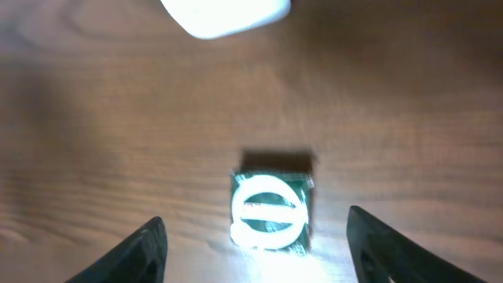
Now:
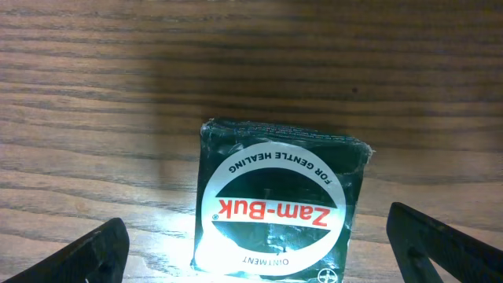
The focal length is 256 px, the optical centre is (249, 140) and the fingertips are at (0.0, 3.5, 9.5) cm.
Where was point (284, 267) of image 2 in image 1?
[276, 243]
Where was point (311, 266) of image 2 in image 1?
[290, 244]
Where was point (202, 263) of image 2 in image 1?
[235, 241]
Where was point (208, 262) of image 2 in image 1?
[238, 240]
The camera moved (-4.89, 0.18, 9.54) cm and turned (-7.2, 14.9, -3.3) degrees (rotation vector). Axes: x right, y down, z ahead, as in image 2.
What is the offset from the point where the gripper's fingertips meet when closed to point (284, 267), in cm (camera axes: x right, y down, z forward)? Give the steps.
Match in image 1: (276, 243)
Lens distortion: small
Corrected for the turn = (276, 243) rotated by (7.2, -14.9, 3.3) degrees = (204, 207)
Disparity in x = 204 − 284 = -80 px
Pixels from centre = 204 − 249 = -45 px
Depth = (focal length × move right − pixels from centre × move ahead) / disparity = (256 × (-4.89) − (-45) × 9.54) / (-80) = (-1251.84 − (-429.3)) / (-80) = -822.54 / (-80) = 10.3 cm
Right of the camera = (x − centre x) × depth / focal length = (284 − 249) × 10.3 / 256 = 1.4 cm
Down from the camera = (y − centre y) × depth / focal length = (267 − 140) × 10.3 / 256 = 5.1 cm
From the fingertips = (right, down, depth) − fingertips = (1.4, 5.1, 10.3) − (0.0, 3.5, 9.5) = (1.4, 1.6, 0.8) cm
Would closing now pinch that exact spot? no
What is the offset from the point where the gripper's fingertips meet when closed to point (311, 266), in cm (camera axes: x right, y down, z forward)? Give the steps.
Match in image 1: (290, 244)
Lens distortion: small
Corrected for the turn = (290, 244) rotated by (7.2, -14.9, 3.3) degrees = (218, 208)
Disparity in x = 218 − 311 = -93 px
Pixels from centre = 218 − 249 = -31 px
Depth = (focal length × move right − pixels from centre × move ahead) / disparity = (256 × (-4.89) − (-31) × 9.54) / (-93) = (-1251.84 − (-295.74)) / (-93) = -956.1 / (-93) = 10.3 cm
Right of the camera = (x − centre x) × depth / focal length = (311 − 249) × 10.3 / 256 = 2.5 cm
Down from the camera = (y − centre y) × depth / focal length = (266 − 140) × 10.3 / 256 = 5.1 cm
From the fingertips = (right, down, depth) − fingertips = (2.5, 5.1, 10.3) − (0.0, 3.5, 9.5) = (2.5, 1.6, 0.8) cm
Would closing now pinch that exact spot? no
